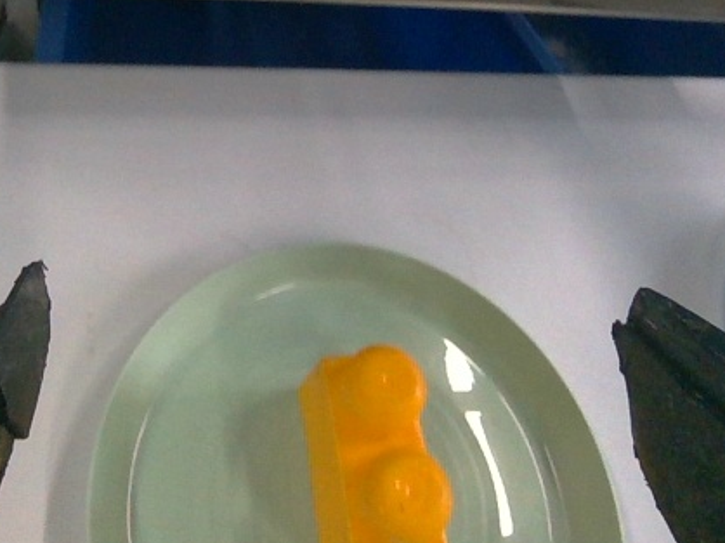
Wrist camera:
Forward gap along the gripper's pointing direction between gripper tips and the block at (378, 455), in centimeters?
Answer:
Roughly 5.9cm
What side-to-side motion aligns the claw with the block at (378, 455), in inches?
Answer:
1.0in to the right
